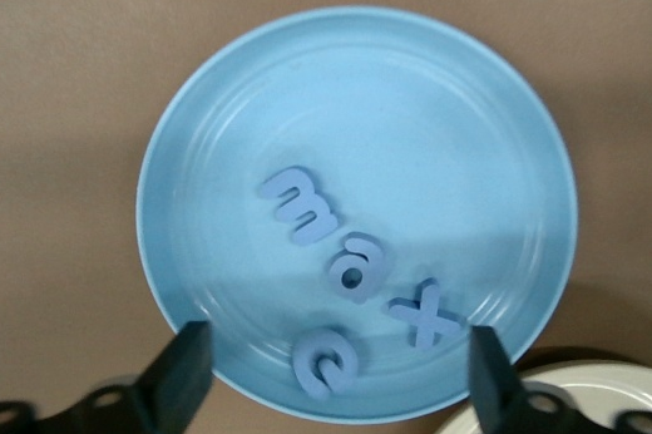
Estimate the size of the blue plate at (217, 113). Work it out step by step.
Actual size ≈ 19.4 cm
Edges: (136, 215), (577, 215)
Size in the image = 577 - 136 = 441 px
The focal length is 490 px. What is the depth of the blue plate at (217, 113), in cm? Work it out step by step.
Distance from the camera = focal length * actual size / size in the image = 490 * 19.4 / 441 = 21.6 cm
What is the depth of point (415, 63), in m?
0.21
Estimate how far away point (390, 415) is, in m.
0.24
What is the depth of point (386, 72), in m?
0.22
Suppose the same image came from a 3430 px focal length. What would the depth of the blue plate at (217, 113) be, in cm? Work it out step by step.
Distance from the camera = focal length * actual size / size in the image = 3430 * 19.4 / 441 = 150.9 cm
